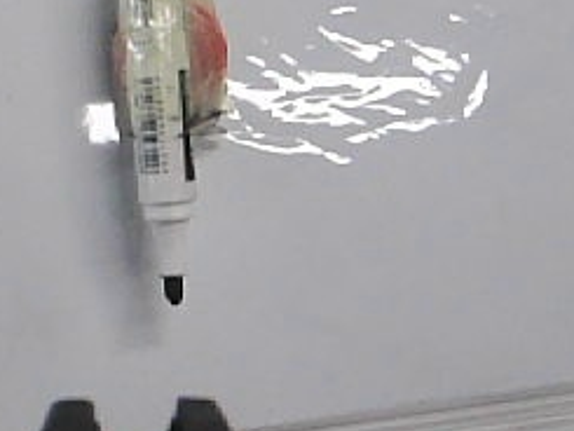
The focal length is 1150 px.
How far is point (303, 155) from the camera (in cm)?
30.7
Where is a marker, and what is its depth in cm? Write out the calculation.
Pixel: (151, 3)
Endpoints: (121, 25), (184, 21)
Span in pixels = sqrt((184 - 121)^2 + (25 - 21)^2) = 63 px
True span ≈ 1.5 cm
Depth = focal length * true span / span in pixels = 1150 * 1.5 / 63 = 27.4 cm
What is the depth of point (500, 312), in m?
0.313
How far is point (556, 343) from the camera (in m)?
0.315
